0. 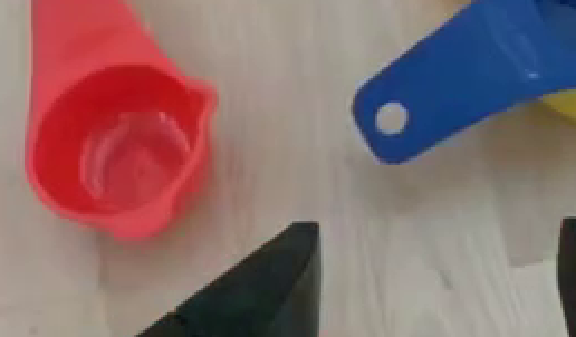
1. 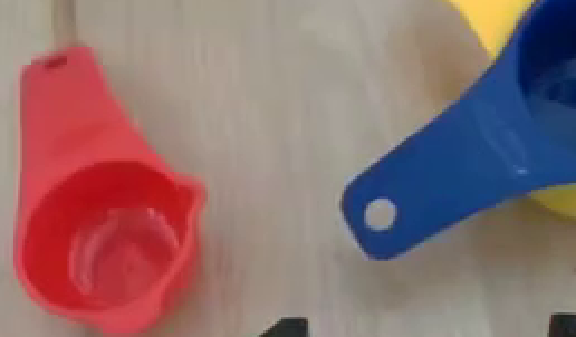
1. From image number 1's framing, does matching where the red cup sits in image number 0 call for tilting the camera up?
no
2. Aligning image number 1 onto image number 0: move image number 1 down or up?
up
